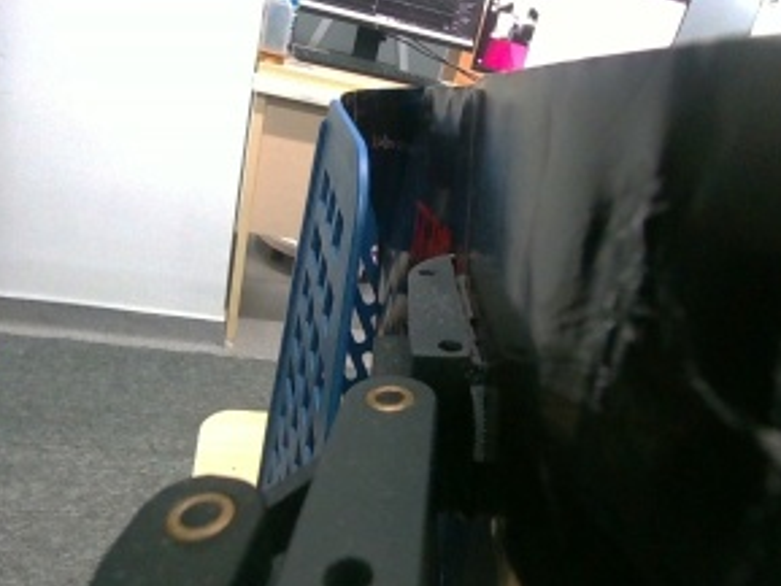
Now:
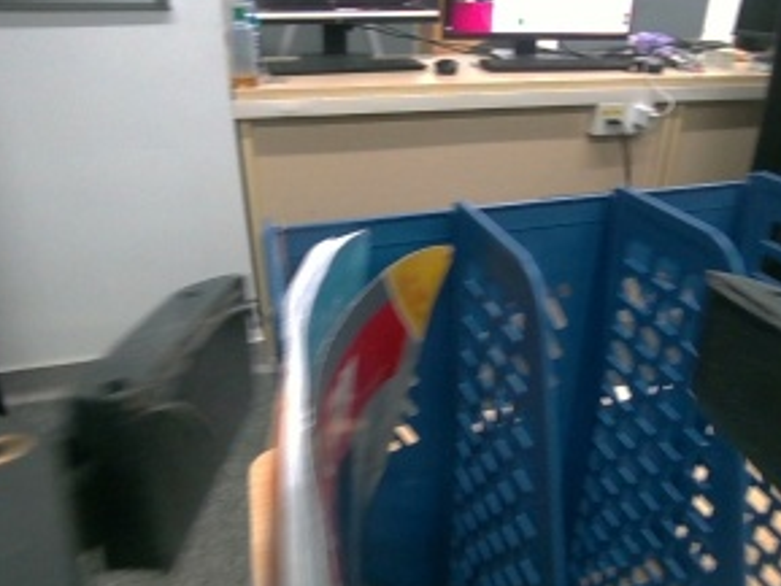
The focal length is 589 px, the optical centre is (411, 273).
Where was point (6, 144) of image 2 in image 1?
[13, 57]
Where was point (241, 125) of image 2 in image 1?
[258, 99]
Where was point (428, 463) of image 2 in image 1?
hidden
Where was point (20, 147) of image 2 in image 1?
[26, 63]
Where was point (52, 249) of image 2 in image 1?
[31, 175]
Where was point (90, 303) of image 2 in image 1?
[56, 240]
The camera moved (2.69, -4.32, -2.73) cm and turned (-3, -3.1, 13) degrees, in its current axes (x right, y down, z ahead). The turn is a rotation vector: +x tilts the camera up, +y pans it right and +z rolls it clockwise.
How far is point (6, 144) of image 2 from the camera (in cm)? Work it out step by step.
Same point in image 1: (13, 57)
Lens distortion: small
With the camera's turn undone = (13, 57) rotated by (3, 3.1, -13) degrees = (11, 121)
Shift in y = 121 − 144 = -23 px
Pixels from centre = 121 − 273 = -152 px
Depth = (focal length × move down − pixels from centre × move ahead) / shift = (589 × (-4.32) − (-152) × (-2.73)) / (-23) = (-2544.48 − 414.96) / (-23) = -2959.44 / (-23) = 128.7 cm
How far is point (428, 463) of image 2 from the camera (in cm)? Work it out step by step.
Same point in image 1: hidden, so can't triangulate
Depth by eye ≈ 31.2 cm
